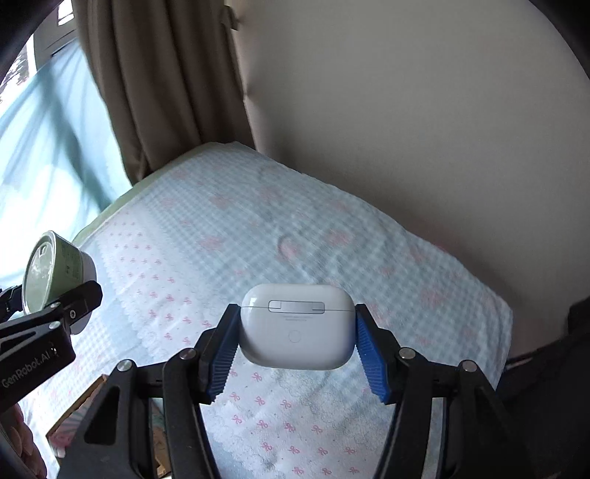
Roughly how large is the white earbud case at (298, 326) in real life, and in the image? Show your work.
True span ≈ 5.5 cm
Edge pixels: (240, 325), (355, 328)
Apparent span = √((355 - 240)² + (328 - 325)²) = 115 px
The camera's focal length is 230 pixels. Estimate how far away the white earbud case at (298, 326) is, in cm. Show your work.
Depth = focal length · true span / apparent span = 230 · 5.5 / 115 = 11.0 cm
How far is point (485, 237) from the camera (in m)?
0.412
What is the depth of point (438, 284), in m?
0.363
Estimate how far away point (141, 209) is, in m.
0.510
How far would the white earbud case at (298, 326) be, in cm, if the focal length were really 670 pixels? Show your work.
Depth = focal length · true span / apparent span = 670 · 5.5 / 115 = 32.0 cm
